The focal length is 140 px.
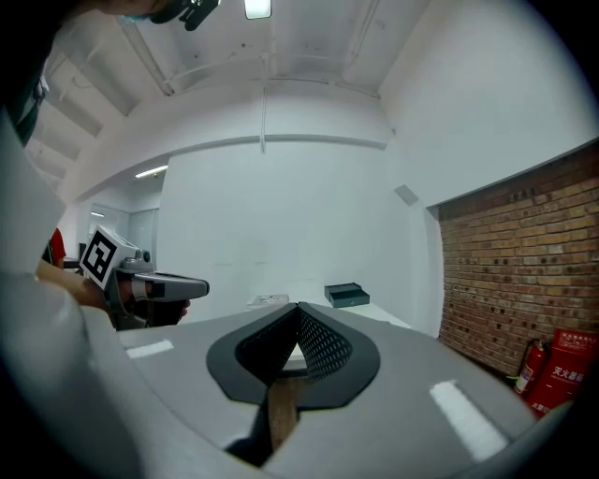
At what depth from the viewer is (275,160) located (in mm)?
1129

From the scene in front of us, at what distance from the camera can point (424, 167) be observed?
3.081 feet

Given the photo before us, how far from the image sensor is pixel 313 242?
1069 millimetres

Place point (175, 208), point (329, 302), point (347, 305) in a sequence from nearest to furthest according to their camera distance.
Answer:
point (347, 305) → point (329, 302) → point (175, 208)

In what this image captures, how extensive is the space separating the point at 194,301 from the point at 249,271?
1.844 ft

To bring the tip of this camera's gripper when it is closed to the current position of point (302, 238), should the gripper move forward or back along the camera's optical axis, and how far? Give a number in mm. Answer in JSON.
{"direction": "forward", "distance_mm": 961}

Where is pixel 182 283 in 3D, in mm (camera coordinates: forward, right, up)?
(150, -157, -65)

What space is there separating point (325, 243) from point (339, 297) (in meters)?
0.407

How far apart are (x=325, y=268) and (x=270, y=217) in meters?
0.579

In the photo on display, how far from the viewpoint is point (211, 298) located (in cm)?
95.3

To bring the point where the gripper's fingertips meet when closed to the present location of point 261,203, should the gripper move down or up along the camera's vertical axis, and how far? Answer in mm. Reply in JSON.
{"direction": "up", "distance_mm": 303}

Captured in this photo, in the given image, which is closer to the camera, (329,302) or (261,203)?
(329,302)

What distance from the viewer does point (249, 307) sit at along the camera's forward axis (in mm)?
810

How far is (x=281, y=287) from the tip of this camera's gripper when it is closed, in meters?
0.973

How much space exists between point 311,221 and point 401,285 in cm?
101.7

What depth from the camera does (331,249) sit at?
1074mm

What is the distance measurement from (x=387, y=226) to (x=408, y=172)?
1.835 ft

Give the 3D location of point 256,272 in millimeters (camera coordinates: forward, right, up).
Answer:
(1010, -321, -280)

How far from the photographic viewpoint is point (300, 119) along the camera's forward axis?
114.0 centimetres

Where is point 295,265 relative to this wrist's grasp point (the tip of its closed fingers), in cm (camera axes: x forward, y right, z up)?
(93.2, -2.8, -17.2)

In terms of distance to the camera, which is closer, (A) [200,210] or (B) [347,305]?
(B) [347,305]

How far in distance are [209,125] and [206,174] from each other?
0.581 meters

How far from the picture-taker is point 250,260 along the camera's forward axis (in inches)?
40.03

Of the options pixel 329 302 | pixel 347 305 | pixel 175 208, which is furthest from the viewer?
pixel 175 208

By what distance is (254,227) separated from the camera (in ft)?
3.437

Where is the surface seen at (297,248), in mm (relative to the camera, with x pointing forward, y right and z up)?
(1054, -21, -99)
